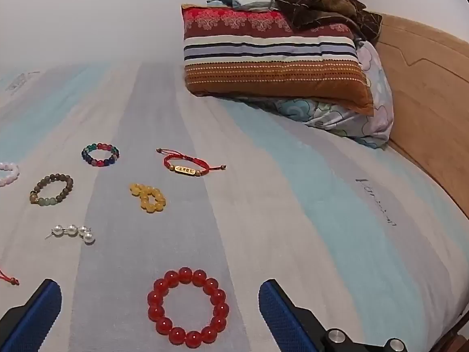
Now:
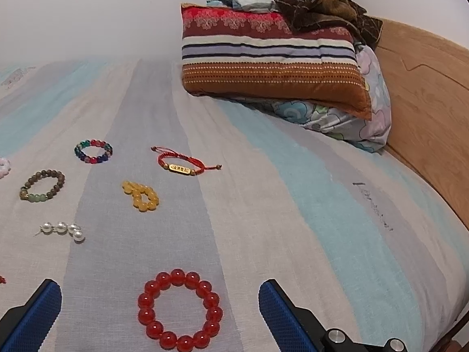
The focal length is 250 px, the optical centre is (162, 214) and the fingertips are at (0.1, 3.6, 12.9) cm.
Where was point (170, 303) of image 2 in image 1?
[179, 300]
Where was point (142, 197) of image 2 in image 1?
[150, 199]
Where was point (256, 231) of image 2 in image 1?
[259, 230]
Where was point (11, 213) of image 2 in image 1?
[21, 217]
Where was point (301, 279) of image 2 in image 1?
[304, 276]
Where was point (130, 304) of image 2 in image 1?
[139, 302]
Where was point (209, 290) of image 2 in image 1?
[216, 287]
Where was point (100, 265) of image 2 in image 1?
[110, 266]
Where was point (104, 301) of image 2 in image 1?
[114, 300]
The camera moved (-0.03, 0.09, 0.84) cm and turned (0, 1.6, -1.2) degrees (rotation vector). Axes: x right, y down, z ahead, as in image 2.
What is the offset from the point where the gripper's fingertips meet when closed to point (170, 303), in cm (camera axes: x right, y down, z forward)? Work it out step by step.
Same point in image 1: (179, 300)
Lens distortion: small
With the camera's turn undone = (179, 300) rotated by (0, -1.6, 1.2) degrees = (170, 300)
Shift in y = 300 - 303 = -3 px, too small to triangulate
Depth by eye ≈ 20.0 cm
Right of the camera ≈ 0.7 cm
Down from the camera ≈ 7.4 cm
From the fingertips = (right, down, depth) - fingertips = (0.7, 7.4, 20.0) - (0.1, 3.6, 12.9) = (0.6, 3.8, 7.1) cm
Would the fingertips close on that exact spot? no
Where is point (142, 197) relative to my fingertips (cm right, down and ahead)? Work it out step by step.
Same point in image 1: (150, 199)
Lens distortion: small
With the camera's turn undone = (150, 199) rotated by (0, -1.6, 1.2) degrees = (143, 199)
Shift in y = 199 - 197 = 2 px, too small to triangulate
Depth by eye ≈ 30.0 cm
Right of the camera = (x - centre x) × depth / focal length = (142 - 162) × 30.0 / 250 = -2.4 cm
Down from the camera = (y - centre y) × depth / focal length = (197 - 214) × 30.0 / 250 = -2.0 cm
From the fingertips = (right, down, depth) - fingertips = (-2.4, -2.0, 30.0) - (0.1, 3.6, 12.9) = (-2.5, -5.6, 17.1) cm
Would the fingertips close on that exact spot? no
